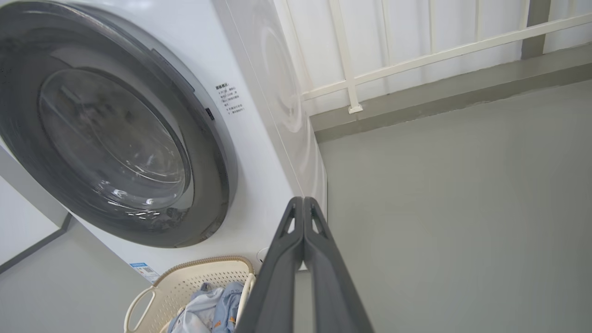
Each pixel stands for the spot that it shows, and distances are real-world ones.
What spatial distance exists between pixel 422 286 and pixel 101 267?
1147 mm

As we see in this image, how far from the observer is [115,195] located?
1.657ft

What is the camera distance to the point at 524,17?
0.818 metres

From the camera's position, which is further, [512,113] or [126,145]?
[512,113]

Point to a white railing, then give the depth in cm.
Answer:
(416, 60), 104.0 cm

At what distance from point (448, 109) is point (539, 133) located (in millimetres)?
347

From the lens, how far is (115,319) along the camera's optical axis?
0.660 meters

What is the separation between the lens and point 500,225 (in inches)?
20.25

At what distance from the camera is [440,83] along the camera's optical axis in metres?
1.125

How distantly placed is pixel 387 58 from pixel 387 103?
0.205 metres

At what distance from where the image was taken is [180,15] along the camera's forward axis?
0.298 metres

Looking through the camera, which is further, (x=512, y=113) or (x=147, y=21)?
(x=512, y=113)

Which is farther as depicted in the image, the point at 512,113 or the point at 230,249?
the point at 512,113

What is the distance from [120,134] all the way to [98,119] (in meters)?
0.047

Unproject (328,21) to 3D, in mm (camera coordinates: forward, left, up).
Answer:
(1008, -145, 637)

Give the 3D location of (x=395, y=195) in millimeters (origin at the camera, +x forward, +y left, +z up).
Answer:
(707, -307, -91)

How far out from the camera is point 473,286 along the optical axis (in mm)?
436

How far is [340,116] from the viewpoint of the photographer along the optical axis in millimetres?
1179
